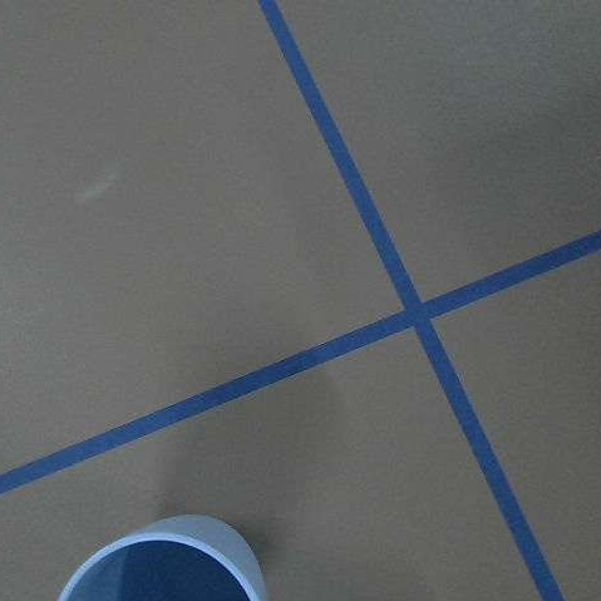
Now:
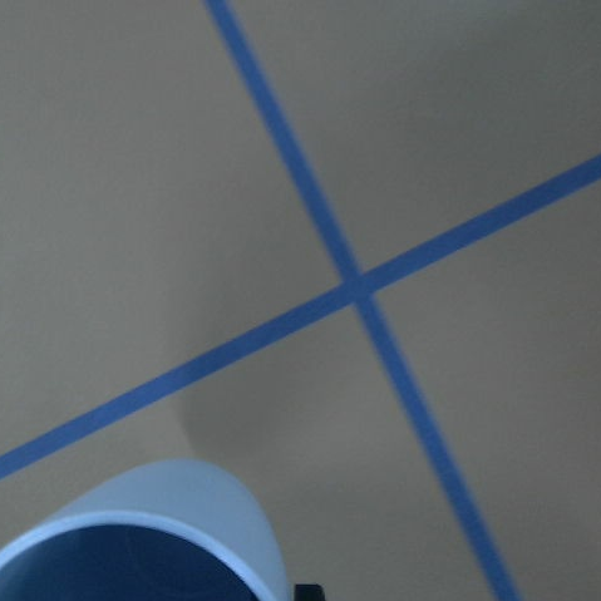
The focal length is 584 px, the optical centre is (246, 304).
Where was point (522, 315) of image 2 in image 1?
[555, 346]
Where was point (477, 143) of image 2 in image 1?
[519, 203]
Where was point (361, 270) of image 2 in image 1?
[421, 300]
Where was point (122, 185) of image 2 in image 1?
[222, 217]
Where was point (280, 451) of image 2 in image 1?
[346, 449]
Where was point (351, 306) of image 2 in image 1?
[412, 329]
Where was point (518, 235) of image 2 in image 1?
[552, 280]
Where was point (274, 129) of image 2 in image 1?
[352, 181]
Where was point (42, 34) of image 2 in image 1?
[163, 92]
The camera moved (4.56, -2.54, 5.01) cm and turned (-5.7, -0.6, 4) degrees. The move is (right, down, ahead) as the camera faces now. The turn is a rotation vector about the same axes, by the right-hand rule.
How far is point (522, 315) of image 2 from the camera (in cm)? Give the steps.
Match in image 1: (555, 346)
Lens distortion: small
With the camera's turn undone = (555, 346) rotated by (5.7, 0.6, -4) degrees = (563, 266)
Disparity in y = 266 - 315 = -49 px
Pixels from centre = 266 - 304 = -38 px
Depth = (focal length × move down - pixels from centre × move ahead) / disparity = (584 × (-2.54) - (-38) × 5.01) / (-49) = (-1483.36 - (-190.38)) / (-49) = -1292.98 / (-49) = 26.4 cm
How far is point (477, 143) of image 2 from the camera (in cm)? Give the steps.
Match in image 1: (519, 203)
Lens distortion: small
With the camera's turn undone = (519, 203) rotated by (5.7, 0.6, -4) degrees = (523, 121)
Disparity in x = 523 - 477 = 46 px
Pixels from centre = 523 - 246 = 277 px
Depth = (focal length × move right - pixels from centre × move ahead) / disparity = (584 × 4.56 - 277 × 5.01) / 46 = (2663.04 - 1387.77) / 46 = 1275.27 / 46 = 27.7 cm
